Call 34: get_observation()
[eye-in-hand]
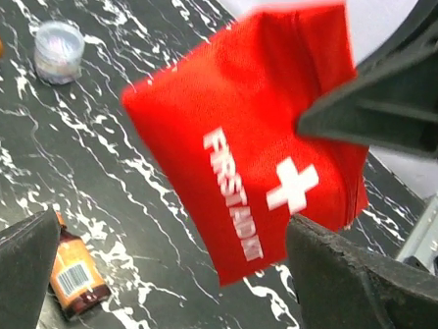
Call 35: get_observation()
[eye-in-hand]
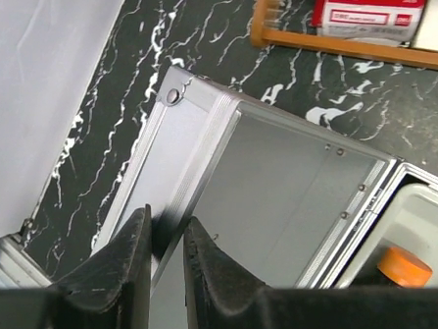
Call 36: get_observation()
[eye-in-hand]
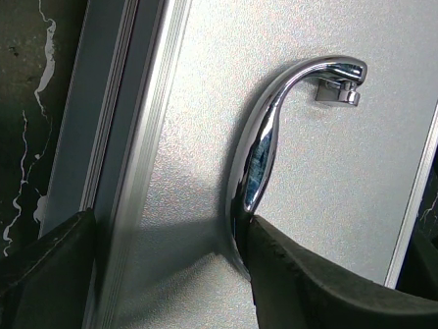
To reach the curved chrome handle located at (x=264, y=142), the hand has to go right.
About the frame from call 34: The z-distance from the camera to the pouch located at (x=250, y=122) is 9in.
